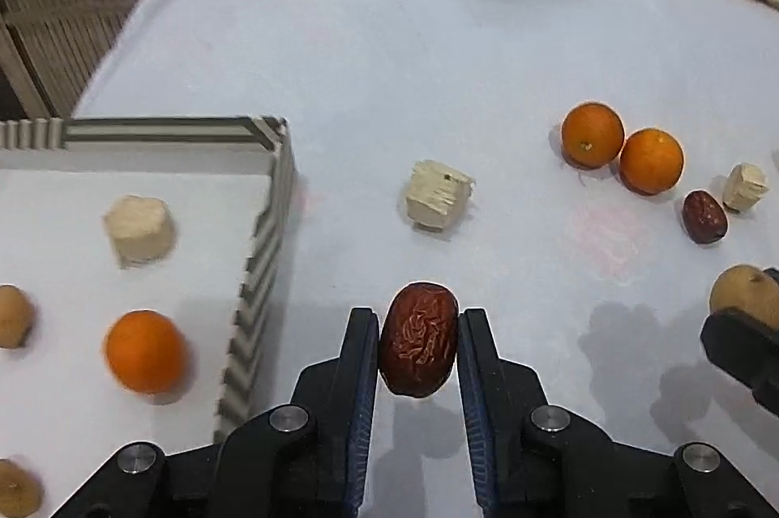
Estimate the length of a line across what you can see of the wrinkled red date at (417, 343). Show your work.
Actual size: about 2.9 cm
Opposite edges: (409, 396), (428, 283)
Size in the image = sqrt((428 - 409)^2 + (396 - 283)^2) = 115 px
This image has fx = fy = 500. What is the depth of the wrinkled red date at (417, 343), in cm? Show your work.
Depth = focal length * actual size / size in the image = 500 * 2.9 / 115 = 12.6 cm
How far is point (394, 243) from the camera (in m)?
0.217
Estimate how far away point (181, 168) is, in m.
0.230
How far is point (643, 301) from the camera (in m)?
0.205
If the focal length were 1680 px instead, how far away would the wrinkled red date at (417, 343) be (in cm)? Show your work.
Depth = focal length * actual size / size in the image = 1680 * 2.9 / 115 = 42.4 cm
